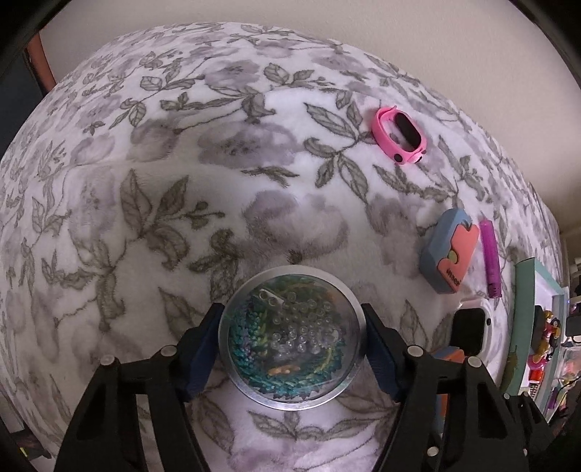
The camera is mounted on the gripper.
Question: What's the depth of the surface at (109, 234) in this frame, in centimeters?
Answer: Depth: 12.0cm.

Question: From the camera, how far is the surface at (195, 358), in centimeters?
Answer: 7.2cm, roughly.

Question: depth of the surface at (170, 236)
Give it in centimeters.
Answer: The camera is 12.7cm from the surface at (170, 236).

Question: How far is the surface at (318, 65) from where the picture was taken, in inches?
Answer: Roughly 7.8in.

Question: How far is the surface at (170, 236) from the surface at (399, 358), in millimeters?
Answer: Roughly 139mm in a straight line.

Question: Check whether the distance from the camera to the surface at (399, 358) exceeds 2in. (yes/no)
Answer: yes

